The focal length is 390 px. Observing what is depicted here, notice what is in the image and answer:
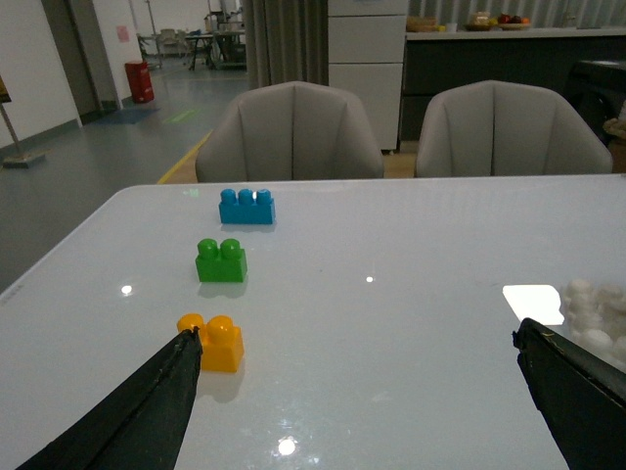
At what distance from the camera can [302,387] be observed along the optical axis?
39.5cm

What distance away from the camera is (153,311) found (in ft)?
1.66

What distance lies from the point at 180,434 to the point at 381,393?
33.3 cm

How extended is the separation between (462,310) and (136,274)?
46.3cm

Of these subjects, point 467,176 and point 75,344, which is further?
point 467,176

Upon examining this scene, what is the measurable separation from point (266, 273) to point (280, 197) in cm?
29.3

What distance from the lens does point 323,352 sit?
436 millimetres

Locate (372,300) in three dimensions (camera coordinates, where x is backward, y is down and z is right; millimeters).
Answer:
(-515, 78, 78)

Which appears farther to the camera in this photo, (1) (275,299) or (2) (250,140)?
(2) (250,140)

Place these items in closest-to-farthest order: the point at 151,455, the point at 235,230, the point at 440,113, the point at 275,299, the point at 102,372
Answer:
the point at 151,455 → the point at 102,372 → the point at 275,299 → the point at 235,230 → the point at 440,113

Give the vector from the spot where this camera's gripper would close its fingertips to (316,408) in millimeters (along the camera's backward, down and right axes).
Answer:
(-272, 139, -6)

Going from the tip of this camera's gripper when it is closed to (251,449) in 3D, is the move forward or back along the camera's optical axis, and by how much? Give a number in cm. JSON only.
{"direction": "forward", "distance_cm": 23.7}

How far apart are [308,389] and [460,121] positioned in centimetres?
82.7

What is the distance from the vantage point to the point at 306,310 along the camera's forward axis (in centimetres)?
50.0

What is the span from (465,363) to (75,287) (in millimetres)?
529

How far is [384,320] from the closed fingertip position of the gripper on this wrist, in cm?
39.4

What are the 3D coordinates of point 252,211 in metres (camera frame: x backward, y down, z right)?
(-0.696, -0.053, -0.107)

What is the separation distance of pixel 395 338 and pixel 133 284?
0.37 meters

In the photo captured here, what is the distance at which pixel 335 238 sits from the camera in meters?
0.67

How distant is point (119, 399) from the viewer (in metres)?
0.07

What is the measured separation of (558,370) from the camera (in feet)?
0.27

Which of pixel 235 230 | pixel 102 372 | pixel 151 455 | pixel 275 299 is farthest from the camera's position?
pixel 235 230

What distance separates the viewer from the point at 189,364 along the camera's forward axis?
92 millimetres

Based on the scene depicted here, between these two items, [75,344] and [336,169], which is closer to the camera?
[75,344]

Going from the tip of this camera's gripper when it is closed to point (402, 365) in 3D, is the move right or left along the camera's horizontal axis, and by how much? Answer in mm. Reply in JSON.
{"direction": "right", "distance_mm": 87}

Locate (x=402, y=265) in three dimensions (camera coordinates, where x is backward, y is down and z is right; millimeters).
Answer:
(-588, 37, 135)

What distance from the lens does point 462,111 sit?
97.4cm
